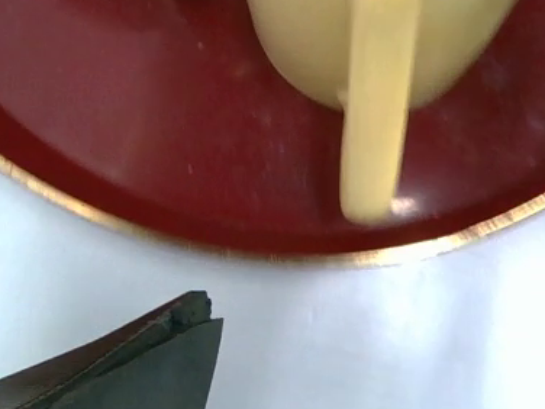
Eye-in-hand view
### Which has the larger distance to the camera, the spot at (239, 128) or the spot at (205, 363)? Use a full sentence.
Of the spot at (239, 128) and the spot at (205, 363), the more remote from the camera is the spot at (239, 128).

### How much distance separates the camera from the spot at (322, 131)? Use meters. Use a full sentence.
The spot at (322, 131) appears at a camera distance of 0.211 m.

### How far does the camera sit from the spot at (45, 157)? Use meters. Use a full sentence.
The camera's distance to the spot at (45, 157) comes out to 0.210 m.

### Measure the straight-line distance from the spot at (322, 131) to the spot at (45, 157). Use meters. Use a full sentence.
Between the spot at (322, 131) and the spot at (45, 157), the distance is 0.085 m.

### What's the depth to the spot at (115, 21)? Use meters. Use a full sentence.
Measured from the camera, the spot at (115, 21) is 0.220 m away.

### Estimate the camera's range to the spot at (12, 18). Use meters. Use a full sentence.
The camera sees the spot at (12, 18) at a depth of 0.222 m.

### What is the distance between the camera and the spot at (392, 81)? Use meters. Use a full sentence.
The camera is separated from the spot at (392, 81) by 0.139 m.

